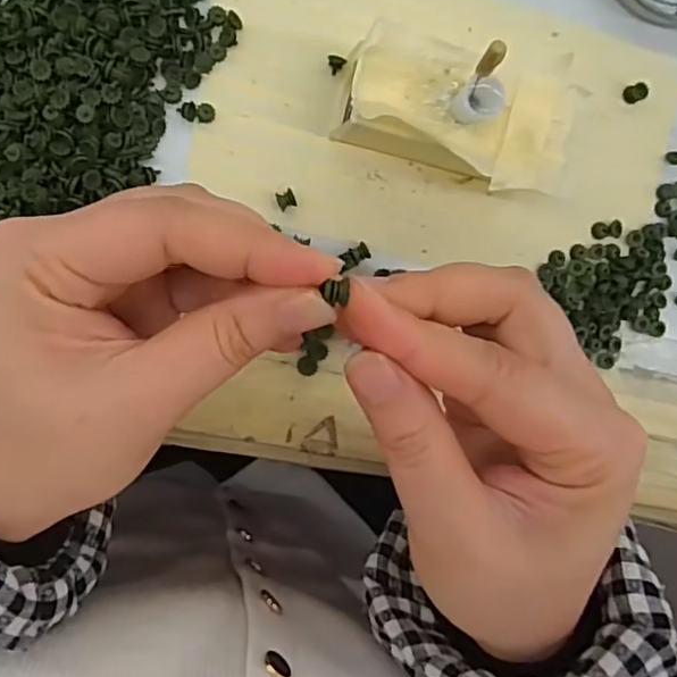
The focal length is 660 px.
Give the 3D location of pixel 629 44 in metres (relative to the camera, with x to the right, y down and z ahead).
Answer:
(0.117, -0.122, 0.274)

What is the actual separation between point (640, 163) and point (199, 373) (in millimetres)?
215

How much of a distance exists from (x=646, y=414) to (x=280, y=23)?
0.223m

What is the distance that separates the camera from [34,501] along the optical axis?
0.564 ft

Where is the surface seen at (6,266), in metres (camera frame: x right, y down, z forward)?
(-0.082, -0.019, 0.153)

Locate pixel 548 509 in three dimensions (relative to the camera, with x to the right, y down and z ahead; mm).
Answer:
(54, 44, 181)

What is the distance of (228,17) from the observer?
0.236 metres

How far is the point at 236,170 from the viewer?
0.812 feet

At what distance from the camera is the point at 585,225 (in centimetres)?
28.0

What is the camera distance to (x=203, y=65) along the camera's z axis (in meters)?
0.239

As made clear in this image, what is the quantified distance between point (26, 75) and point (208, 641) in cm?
20.4

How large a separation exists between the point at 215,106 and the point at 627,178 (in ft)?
0.567

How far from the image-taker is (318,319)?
0.166 metres

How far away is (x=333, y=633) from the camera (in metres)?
0.256

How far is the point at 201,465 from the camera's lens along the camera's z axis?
0.421 meters

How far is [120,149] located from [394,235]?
0.364 feet

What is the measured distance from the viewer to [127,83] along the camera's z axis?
227 mm
